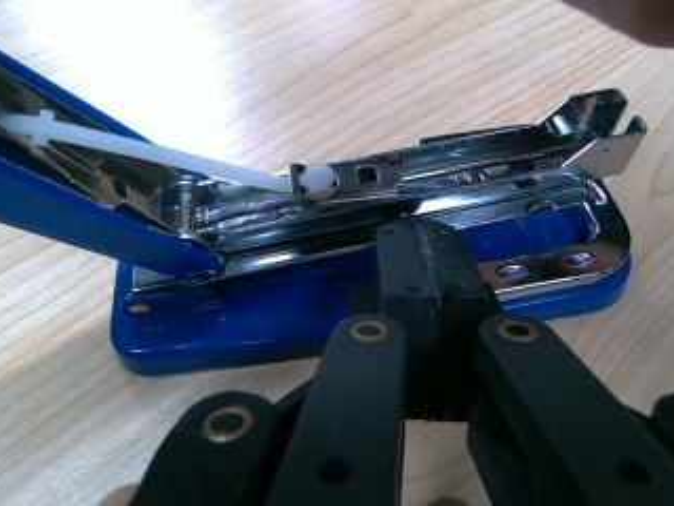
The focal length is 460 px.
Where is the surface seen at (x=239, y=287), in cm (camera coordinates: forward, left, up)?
(11.1, 2.3, -0.8)

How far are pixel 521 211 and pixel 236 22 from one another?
0.517 feet

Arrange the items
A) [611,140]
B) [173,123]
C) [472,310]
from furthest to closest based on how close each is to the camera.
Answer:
[173,123], [611,140], [472,310]

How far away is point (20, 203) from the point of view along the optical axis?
0.078 m

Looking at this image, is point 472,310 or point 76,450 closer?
point 472,310

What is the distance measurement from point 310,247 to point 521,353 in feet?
0.174

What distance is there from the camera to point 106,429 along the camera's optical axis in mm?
105

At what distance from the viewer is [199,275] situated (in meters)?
0.104

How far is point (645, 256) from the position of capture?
0.121 m

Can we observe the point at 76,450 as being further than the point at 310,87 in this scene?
No

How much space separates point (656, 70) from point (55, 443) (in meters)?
0.226

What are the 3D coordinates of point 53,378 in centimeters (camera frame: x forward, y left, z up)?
(11.3, 6.8, -3.0)

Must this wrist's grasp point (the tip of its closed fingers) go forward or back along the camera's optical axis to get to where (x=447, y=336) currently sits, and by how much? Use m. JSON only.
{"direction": "back", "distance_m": 0.037}

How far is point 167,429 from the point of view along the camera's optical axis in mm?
104

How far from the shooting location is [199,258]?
98 millimetres

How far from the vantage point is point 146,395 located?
10.9 cm

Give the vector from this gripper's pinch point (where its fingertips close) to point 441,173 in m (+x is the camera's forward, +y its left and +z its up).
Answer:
(-0.007, -0.006, 0.025)

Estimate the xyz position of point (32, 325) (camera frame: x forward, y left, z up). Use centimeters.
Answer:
(12.2, 7.8, -1.9)

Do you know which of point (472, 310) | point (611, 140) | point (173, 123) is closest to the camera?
point (472, 310)

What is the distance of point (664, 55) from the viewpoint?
0.173 m

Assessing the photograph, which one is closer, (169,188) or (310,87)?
(169,188)

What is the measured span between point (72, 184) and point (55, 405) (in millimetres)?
57

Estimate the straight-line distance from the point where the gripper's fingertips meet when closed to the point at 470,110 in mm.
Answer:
81

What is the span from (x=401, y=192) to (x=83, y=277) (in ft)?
0.302

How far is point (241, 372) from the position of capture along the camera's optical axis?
111 millimetres

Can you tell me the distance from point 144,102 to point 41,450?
0.120 metres

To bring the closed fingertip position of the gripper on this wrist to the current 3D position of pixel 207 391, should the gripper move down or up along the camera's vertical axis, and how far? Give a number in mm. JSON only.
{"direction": "down", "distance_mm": 26}
